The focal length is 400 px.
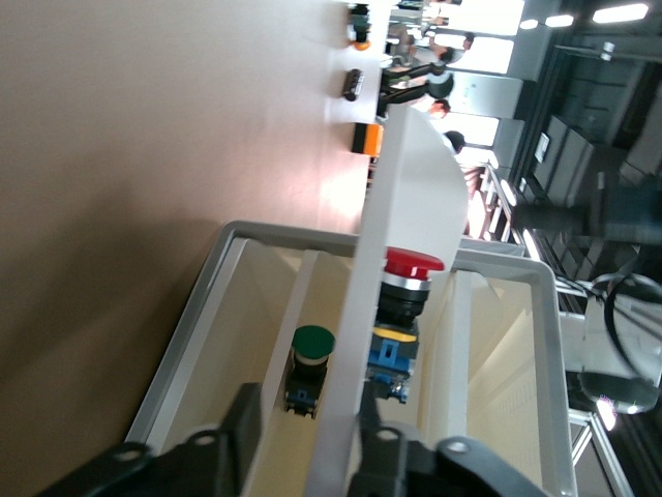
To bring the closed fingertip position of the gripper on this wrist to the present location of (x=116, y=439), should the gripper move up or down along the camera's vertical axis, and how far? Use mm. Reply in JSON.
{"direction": "down", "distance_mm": 62}

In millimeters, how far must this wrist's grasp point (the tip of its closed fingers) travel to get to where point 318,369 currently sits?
176

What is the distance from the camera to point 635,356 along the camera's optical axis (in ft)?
1.122

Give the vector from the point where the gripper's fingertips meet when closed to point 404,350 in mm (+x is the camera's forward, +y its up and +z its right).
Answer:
(46, 11, 47)

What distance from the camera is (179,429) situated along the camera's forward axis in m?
0.297

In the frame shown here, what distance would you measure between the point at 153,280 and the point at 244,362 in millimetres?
172

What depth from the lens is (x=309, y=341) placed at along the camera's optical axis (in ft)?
1.096

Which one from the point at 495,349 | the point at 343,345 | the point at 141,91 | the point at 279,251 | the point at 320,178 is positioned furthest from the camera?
the point at 320,178

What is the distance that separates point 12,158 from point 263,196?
0.301 metres

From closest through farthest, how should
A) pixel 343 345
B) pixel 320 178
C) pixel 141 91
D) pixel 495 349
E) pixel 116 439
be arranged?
pixel 343 345 → pixel 141 91 → pixel 116 439 → pixel 495 349 → pixel 320 178

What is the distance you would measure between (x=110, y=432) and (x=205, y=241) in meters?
0.155

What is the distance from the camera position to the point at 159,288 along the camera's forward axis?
0.286 m

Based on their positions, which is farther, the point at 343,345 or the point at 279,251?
the point at 279,251

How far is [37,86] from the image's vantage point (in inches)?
6.67

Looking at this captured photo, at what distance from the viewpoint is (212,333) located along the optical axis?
327mm

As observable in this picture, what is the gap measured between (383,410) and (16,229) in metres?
0.314

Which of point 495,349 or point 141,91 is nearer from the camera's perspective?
point 141,91

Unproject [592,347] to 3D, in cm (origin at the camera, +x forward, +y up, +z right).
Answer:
(38.0, -9.0, 24.7)

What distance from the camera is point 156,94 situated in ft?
0.808

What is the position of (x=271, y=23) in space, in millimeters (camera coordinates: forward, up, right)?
(400, 231, -63)

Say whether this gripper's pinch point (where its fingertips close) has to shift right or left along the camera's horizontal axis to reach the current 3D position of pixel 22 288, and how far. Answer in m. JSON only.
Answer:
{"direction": "left", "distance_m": 0.129}

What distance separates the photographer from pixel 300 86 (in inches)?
20.81

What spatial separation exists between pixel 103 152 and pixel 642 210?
0.334 metres

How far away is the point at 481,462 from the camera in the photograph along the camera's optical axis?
0.102m

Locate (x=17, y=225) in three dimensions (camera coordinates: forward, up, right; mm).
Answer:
(170, 12, -136)

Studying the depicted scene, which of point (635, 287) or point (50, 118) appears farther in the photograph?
point (635, 287)

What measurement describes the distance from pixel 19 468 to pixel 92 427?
0.155ft
